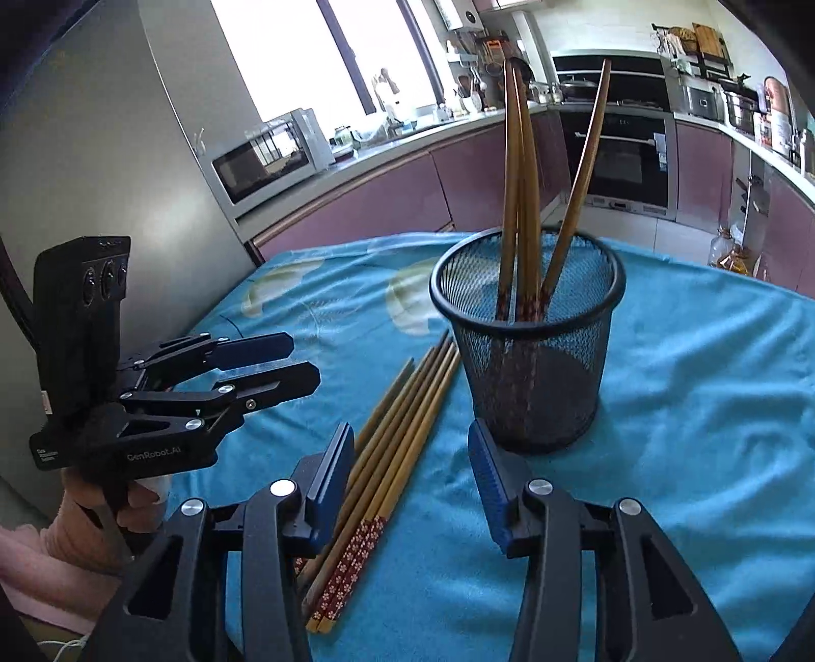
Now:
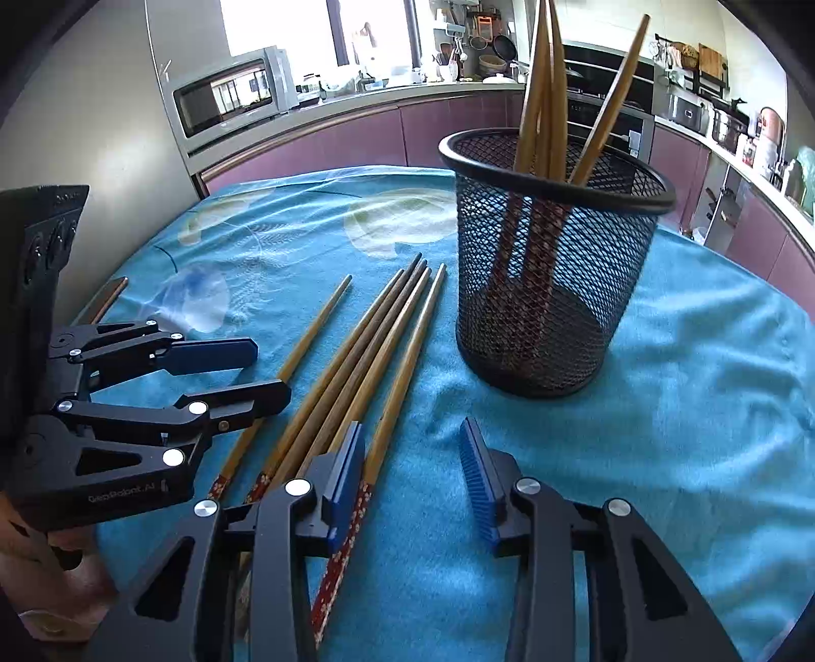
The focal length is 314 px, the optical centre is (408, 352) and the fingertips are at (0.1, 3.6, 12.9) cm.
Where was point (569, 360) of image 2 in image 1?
[560, 419]
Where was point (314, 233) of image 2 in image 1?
[361, 310]
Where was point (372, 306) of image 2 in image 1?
[408, 382]
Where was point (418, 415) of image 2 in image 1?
[439, 470]
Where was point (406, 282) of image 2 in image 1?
[435, 358]
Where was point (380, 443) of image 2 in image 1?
[397, 484]
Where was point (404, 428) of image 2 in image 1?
[425, 478]
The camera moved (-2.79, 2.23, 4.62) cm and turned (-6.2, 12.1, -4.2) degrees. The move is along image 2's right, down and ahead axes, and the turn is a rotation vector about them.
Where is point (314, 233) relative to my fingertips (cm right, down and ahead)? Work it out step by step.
In image 1: (361, 310)
Lens distortion: too large to triangulate
Depth by eye: about 26.0 cm
Right of the camera: about -8.5 cm
Down from the camera: about -10.8 cm
From the fingertips = (right, down, depth) - fingertips = (-8.5, -10.8, 26.0) - (0.1, 3.6, 12.9) = (-8.6, -14.4, 13.1) cm
Between the fingers? no
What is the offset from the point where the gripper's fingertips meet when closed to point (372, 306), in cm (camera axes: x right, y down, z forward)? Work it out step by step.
In image 1: (408, 382)
Lens distortion: small
Corrected for the turn = (408, 382) rotated by (6.2, -12.1, 4.2) degrees = (340, 346)
Disparity in y = 346 - 306 = 40 px
Pixels from centre = 346 - 352 = -6 px
Depth = (focal length * move down - pixels from centre * move ahead) / disparity = (314 * 2.23 - (-6) * 4.62) / 40 = (700.22 - (-27.72)) / 40 = 727.94 / 40 = 18.2 cm
Right of the camera = (x - centre x) * depth / focal length = (372 - 408) * 18.2 / 314 = -2.1 cm
Down from the camera = (y - centre y) * depth / focal length = (306 - 352) * 18.2 / 314 = -2.7 cm
From the fingertips = (right, down, depth) - fingertips = (-2.1, -2.7, 18.2) - (0.1, 3.6, 12.9) = (-2.2, -6.3, 5.3) cm
Between the fingers? no
